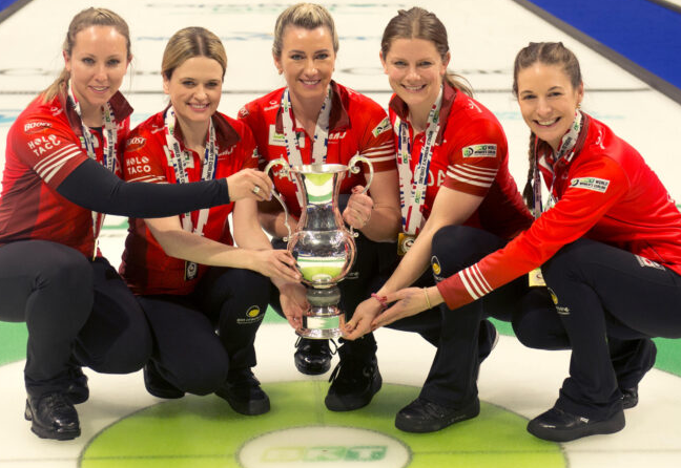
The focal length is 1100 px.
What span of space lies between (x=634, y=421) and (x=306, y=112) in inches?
55.9

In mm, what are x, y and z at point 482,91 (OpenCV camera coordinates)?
(1099, -1099, 8508)

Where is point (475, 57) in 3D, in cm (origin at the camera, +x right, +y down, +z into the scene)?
(122, -160, 998)

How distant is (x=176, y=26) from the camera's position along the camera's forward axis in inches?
439

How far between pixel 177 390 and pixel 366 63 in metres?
6.40

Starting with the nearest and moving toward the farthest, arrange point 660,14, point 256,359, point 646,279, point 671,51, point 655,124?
point 646,279 < point 256,359 < point 655,124 < point 671,51 < point 660,14

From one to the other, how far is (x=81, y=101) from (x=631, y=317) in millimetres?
1742

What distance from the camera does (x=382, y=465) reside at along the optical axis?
307cm

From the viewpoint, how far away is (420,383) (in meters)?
3.71

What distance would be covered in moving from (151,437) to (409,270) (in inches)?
35.8

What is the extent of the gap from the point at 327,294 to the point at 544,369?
1019 millimetres

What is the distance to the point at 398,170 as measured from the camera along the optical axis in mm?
3549

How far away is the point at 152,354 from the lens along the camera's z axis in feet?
11.0

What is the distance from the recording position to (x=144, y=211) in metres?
3.16

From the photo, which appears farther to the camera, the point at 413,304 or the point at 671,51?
the point at 671,51

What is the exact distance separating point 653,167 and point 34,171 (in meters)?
4.34

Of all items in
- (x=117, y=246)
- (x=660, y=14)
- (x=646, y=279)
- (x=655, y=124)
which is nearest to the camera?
(x=646, y=279)

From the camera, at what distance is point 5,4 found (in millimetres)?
12904

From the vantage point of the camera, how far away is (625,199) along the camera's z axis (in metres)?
3.16

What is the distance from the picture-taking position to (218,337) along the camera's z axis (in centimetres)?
342

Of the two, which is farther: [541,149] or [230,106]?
[230,106]

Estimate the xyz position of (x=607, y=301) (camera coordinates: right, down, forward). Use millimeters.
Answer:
(760, 193, 3141)

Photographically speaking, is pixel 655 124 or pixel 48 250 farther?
pixel 655 124
